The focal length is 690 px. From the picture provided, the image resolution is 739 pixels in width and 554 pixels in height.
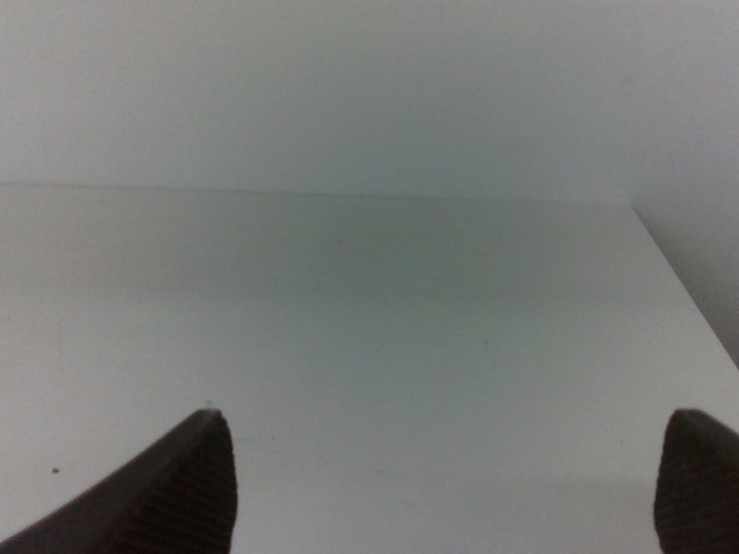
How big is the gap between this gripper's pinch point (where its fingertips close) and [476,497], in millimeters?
223

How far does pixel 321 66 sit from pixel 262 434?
0.346m

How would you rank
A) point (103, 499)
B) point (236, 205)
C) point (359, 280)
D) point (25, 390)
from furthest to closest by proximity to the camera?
point (236, 205)
point (359, 280)
point (25, 390)
point (103, 499)

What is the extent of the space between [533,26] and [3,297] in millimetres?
446

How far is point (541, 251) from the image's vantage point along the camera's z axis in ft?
1.841

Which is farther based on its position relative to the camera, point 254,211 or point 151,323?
point 254,211

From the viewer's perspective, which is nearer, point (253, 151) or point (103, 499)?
point (103, 499)

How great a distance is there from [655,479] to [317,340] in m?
0.210

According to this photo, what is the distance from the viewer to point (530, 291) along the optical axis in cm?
50.0

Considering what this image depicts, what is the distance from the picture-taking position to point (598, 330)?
0.457 meters

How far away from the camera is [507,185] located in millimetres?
640

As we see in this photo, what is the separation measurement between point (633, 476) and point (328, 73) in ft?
1.336

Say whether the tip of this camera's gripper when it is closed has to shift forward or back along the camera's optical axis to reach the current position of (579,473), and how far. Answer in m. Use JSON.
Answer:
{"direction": "forward", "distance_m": 0.223}

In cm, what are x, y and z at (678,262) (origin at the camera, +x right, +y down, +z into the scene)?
(30.3, -1.4, 67.2)

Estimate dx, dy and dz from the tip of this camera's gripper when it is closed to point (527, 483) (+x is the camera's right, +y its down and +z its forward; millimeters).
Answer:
(64, 68, 216)

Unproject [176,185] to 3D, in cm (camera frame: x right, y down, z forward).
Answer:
(-17.8, -8.5, 65.3)

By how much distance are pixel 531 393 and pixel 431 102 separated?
0.303 metres

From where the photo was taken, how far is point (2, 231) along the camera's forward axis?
0.572m

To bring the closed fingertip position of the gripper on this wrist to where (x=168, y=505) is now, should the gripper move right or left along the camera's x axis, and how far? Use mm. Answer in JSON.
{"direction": "left", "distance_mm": 39}

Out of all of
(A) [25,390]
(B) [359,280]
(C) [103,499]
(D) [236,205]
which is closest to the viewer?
(C) [103,499]

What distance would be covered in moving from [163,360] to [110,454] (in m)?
0.079

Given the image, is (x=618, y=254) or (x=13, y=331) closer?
(x=13, y=331)

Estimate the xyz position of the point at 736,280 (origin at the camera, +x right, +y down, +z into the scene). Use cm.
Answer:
(36.5, 0.4, 68.0)

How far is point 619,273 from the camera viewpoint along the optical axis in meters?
0.531

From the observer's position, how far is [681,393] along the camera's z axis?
0.400 metres

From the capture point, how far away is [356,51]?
0.584 metres

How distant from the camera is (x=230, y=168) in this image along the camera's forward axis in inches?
25.32
